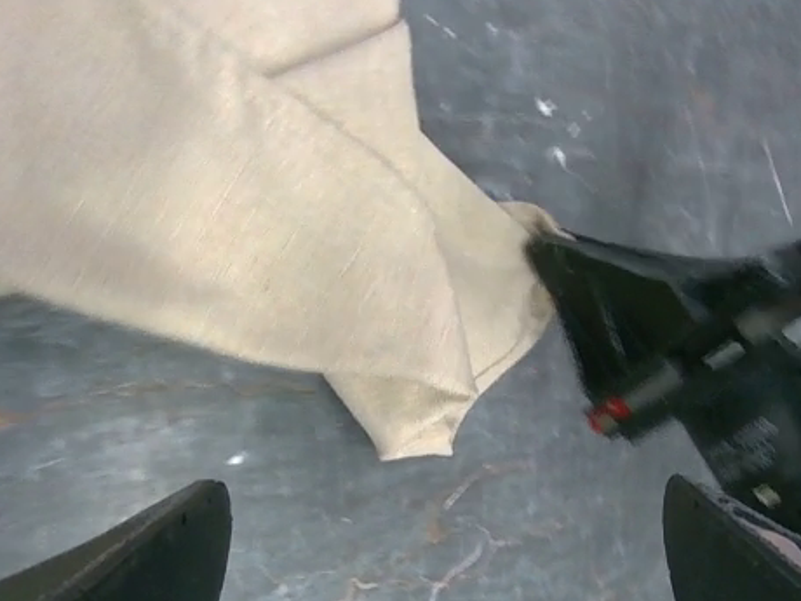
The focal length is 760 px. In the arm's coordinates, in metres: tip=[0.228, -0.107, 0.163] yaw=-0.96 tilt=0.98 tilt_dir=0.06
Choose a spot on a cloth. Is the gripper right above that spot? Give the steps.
Cloth: pixel (129, 147)
Spot straight below the gripper: (177, 418)
Error right in the image ≈ -0.018 m
Error up in the image ≈ 0.089 m
Image right, in the arm's axes = (cos(yaw), sin(yaw)) = (cos(-0.96), sin(-0.96)) = (0.574, -0.819)
Image up, in the arm's axes = (-sin(yaw), cos(yaw)) = (0.819, 0.574)
Move = error right × image right + error up × image up = -0.018 × (0.574, -0.819) + 0.089 × (0.819, 0.574) = (0.063, 0.066) m
New position = tip + move = (0.228, -0.107) + (0.063, 0.066) = (0.291, -0.041) m
Distance to move = √(0.063² + 0.066²) = 0.091 m
Lined up (within 0.02 m)? 0.091 ≥ 0.02, so no
